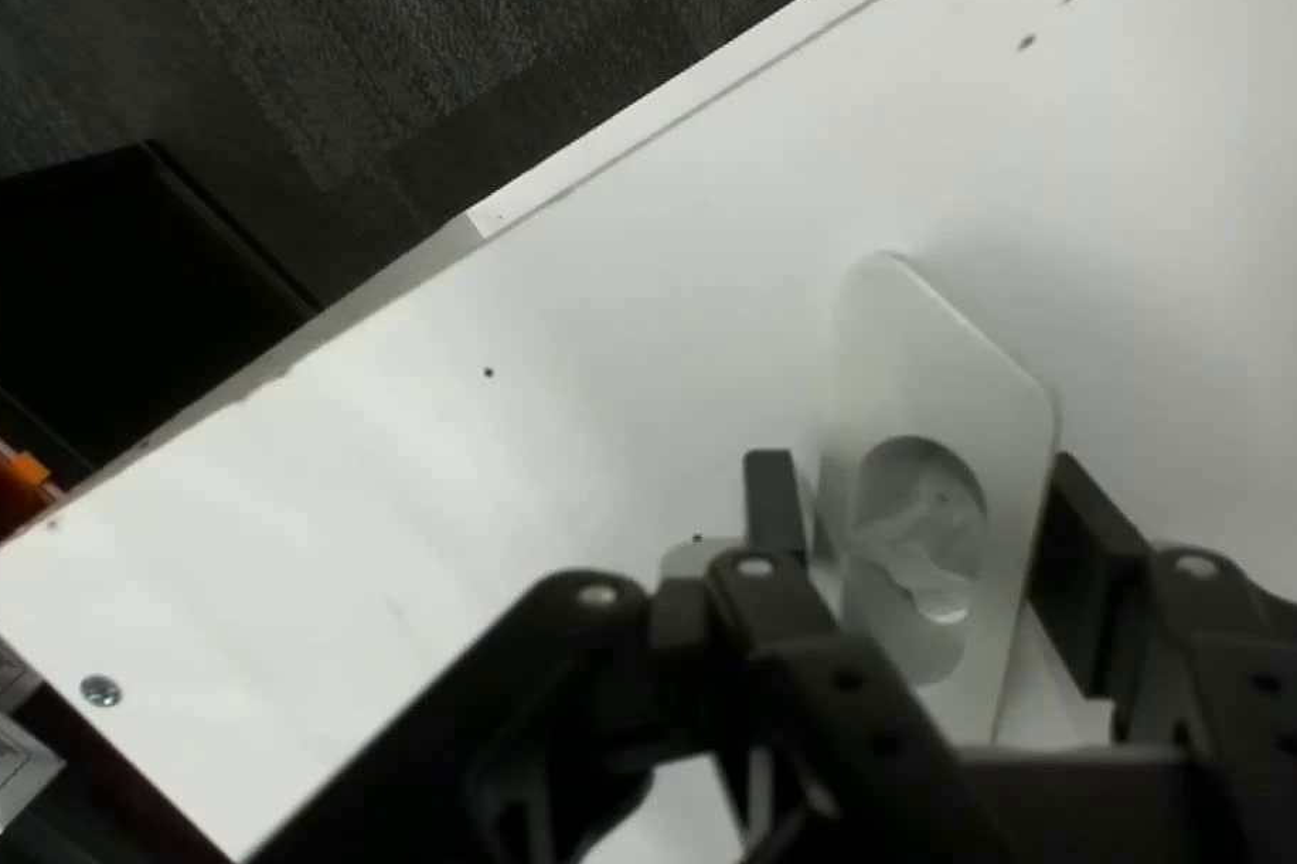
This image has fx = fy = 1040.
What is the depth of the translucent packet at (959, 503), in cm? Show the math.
Actual size ≈ 3.5 cm
Endpoints: (816, 483), (1040, 515)
Size in pixels = sqrt((1040 - 816)^2 + (515 - 483)^2) = 226 px
Depth = focal length * actual size / size in pixels = 1040 * 3.5 / 226 = 16.1 cm
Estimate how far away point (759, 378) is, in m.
0.165
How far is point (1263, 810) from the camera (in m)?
0.078
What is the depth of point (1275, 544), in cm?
17.1
